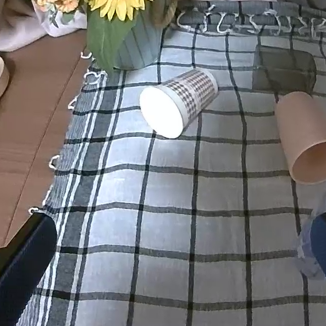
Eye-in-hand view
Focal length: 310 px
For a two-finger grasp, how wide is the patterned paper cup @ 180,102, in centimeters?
6.1 cm
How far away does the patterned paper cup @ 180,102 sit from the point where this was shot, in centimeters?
38.2 cm
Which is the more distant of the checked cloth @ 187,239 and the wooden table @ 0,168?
the wooden table
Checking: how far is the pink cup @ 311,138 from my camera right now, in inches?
12.5 in
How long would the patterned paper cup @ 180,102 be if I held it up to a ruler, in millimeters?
107 mm
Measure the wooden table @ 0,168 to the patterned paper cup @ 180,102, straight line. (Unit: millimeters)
282 mm
